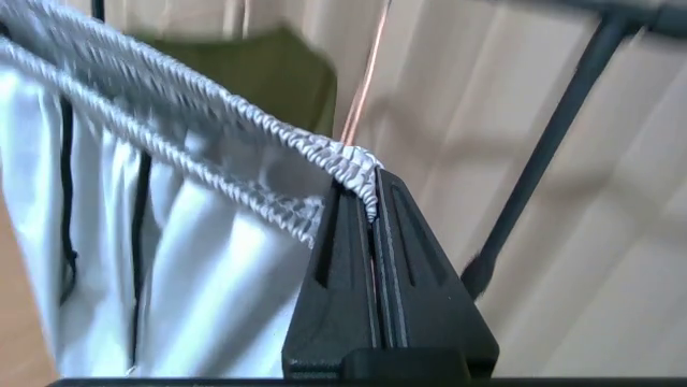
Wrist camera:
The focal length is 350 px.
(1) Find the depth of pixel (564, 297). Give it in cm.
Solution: 67.1 cm
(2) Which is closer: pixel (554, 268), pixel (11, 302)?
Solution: pixel (554, 268)
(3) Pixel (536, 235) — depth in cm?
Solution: 64.4 cm
